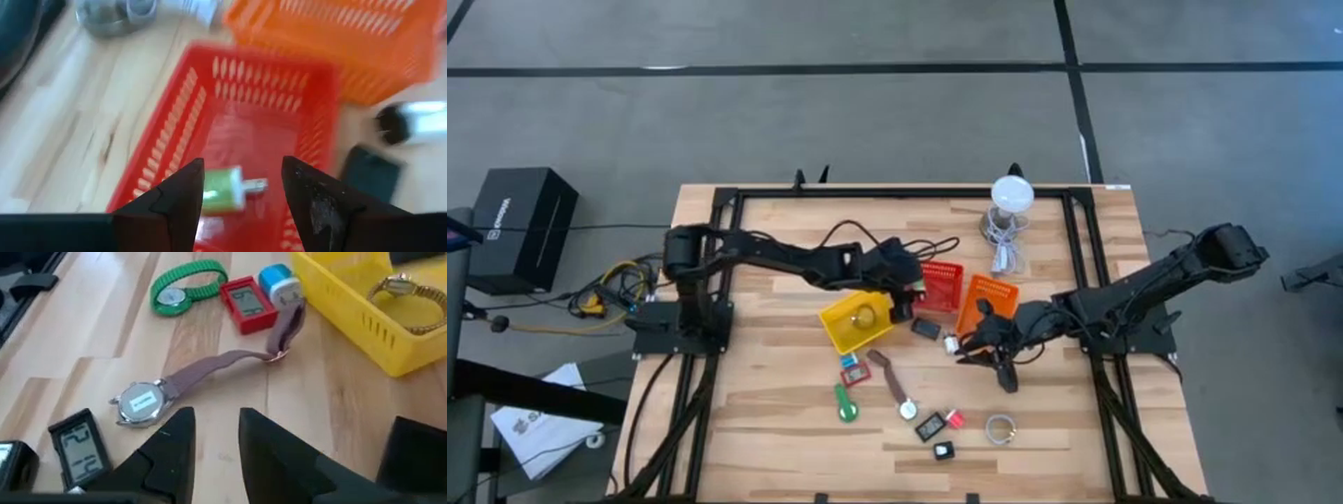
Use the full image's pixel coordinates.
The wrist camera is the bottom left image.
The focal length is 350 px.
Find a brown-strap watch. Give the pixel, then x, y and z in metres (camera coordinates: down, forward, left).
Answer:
(194, 377), at (-0.001, 0.279, 0.023)

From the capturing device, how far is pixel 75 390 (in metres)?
0.300

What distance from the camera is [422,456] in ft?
0.724

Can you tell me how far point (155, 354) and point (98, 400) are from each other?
0.066m

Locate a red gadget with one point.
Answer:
(245, 302)

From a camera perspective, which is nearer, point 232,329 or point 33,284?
point 232,329

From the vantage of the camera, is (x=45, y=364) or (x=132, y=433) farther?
(x=45, y=364)

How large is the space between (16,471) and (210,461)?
0.428 feet

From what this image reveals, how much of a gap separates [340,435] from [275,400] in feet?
0.166

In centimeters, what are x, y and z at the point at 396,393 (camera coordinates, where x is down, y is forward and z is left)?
(1.1, 26.9, -12.3)

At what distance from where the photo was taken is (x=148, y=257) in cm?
42.7

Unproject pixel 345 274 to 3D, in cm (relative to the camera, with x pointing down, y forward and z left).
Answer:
(-10.2, 35.6, -11.8)

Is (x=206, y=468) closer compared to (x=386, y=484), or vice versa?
(x=386, y=484)

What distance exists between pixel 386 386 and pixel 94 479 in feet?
0.715

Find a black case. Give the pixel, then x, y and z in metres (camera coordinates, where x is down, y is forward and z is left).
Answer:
[418,453], at (0.044, 0.222, -0.113)

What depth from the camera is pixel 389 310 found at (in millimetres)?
320

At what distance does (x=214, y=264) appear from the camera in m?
0.341

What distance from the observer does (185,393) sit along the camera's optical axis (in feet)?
0.927

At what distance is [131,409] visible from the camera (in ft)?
0.888

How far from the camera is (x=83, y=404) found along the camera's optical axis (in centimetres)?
28.8

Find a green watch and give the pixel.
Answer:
[185,281]

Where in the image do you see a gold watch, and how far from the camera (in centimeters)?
[407,301], 32.4 centimeters
